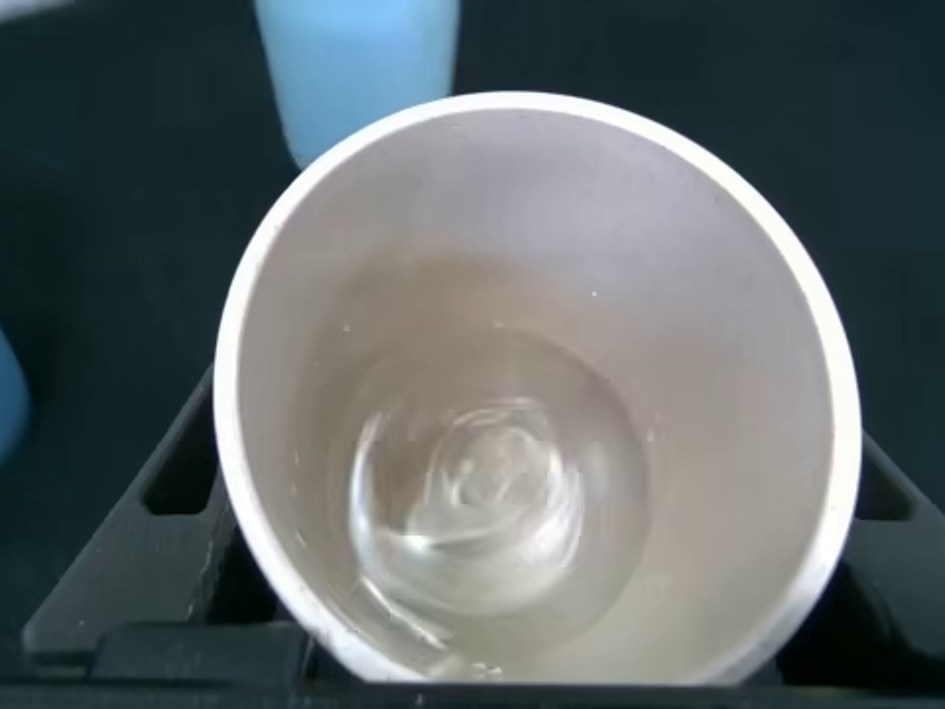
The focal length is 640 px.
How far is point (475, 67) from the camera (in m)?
0.314
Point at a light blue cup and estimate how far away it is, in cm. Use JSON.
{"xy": [359, 52], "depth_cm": 18.8}
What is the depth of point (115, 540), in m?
0.074
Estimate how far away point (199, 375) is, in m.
0.228
